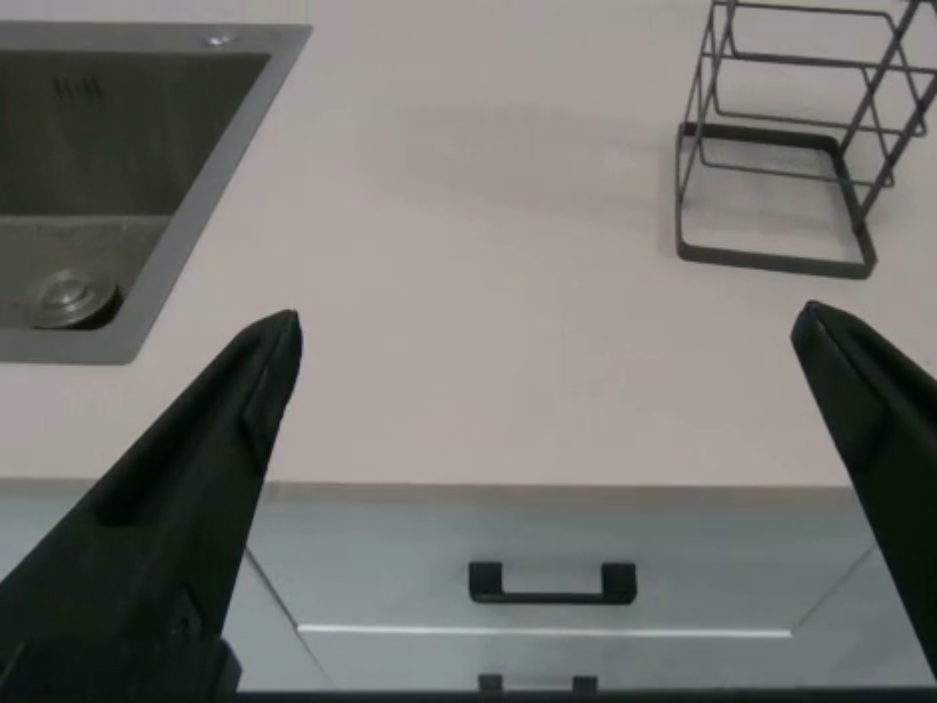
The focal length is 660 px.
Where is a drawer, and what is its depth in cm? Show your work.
Pixel: (740, 568)
Edges: (260, 563), (845, 573)
Size in pixels = √((845 - 260)² + (573 - 563)²) = 585 px
True size ≈ 36.4 cm
Depth = focal length × true size / size in pixels = 660 × 36.4 / 585 = 41.1 cm
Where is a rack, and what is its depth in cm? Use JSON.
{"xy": [816, 136], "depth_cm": 49.1}
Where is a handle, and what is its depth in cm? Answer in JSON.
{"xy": [488, 592], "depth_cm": 40.4}
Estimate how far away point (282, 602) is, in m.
0.455
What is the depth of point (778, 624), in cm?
48.9
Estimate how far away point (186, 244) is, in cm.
41.3
